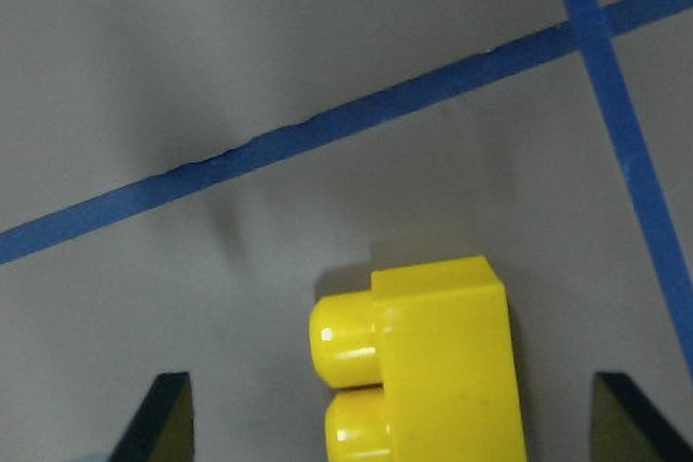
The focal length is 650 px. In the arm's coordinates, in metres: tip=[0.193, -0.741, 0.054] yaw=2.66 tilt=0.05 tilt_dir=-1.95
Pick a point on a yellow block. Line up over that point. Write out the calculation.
Yellow block: pixel (419, 372)
Spot straight below the gripper: (390, 342)
Error right in the picture ~ 0.009 m
Error up in the picture ~ -0.008 m
Picture right, in the arm's axes = (cos(yaw), sin(yaw)) = (cos(2.66), sin(2.66)) = (-0.886, 0.463)
Picture up, in the arm's axes = (-sin(yaw), cos(yaw)) = (-0.463, -0.886)
Move = error right * picture right + error up * picture up = 0.009 * (-0.886, 0.463) + (-0.008) * (-0.463, -0.886) = (-0.004, 0.011) m
New position = tip + move = (0.193, -0.741) + (-0.004, 0.011) = (0.189, -0.730) m
Length of the move = sqrt((-0.004)**2 + 0.011**2) = 0.012 m
Lined up before moving (within 0.02 m)? 0.012 < 0.02, so yes
